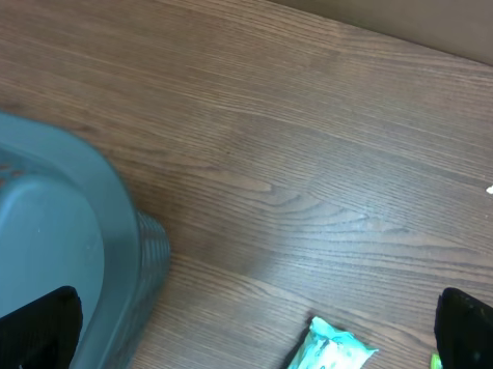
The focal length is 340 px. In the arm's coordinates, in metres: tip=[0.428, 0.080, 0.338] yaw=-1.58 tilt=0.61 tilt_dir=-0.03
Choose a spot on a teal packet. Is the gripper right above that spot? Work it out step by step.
Teal packet: pixel (331, 352)
Going straight down, the gripper lands at: (248, 253)
Error right in the image ≈ 0.098 m
Error up in the image ≈ -0.111 m
Image right, in the arm's axes = (cos(yaw), sin(yaw)) = (cos(-1.58), sin(-1.58)) = (-0.009, -1.000)
Image up, in the arm's axes = (-sin(yaw), cos(yaw)) = (1.000, -0.009)
Move = error right * image right + error up * image up = 0.098 * (-0.009, -1.000) + (-0.111) * (1.000, -0.009) = (-0.112, -0.097) m
New position = tip + move = (0.428, 0.080) + (-0.112, -0.097) = (0.316, -0.017) m
Distance to move = sqrt((-0.112)^2 + (-0.097)^2) = 0.148 m
Lined up (within 0.02 m)? 0.148 >= 0.02, so no
